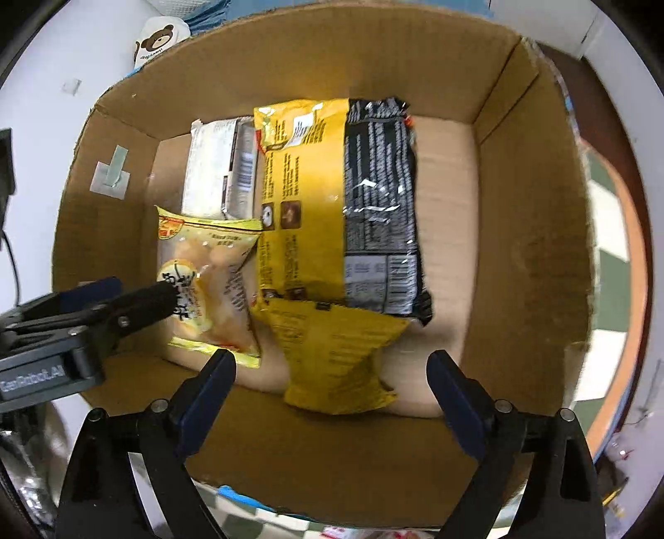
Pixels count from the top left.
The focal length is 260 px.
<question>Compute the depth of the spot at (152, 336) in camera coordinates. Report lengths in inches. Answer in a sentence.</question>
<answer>In this image, the depth of the spot at (152, 336) is roughly 8.1 inches.</answer>
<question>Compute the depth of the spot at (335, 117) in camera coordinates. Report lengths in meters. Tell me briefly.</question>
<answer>The spot at (335, 117) sits 0.138 meters from the camera.</answer>
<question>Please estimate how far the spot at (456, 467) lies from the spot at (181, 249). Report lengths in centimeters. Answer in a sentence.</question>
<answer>In the real scene, the spot at (456, 467) and the spot at (181, 249) are separated by 21.2 centimeters, point to point.</answer>
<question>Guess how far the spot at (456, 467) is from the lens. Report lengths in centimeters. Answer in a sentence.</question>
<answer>Relative to the camera, the spot at (456, 467) sits at a depth of 10.0 centimeters.</answer>
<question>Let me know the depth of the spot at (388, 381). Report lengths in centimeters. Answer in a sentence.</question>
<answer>The distance from the camera to the spot at (388, 381) is 16.6 centimeters.</answer>
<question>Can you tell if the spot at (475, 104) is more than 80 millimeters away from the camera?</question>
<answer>Yes</answer>
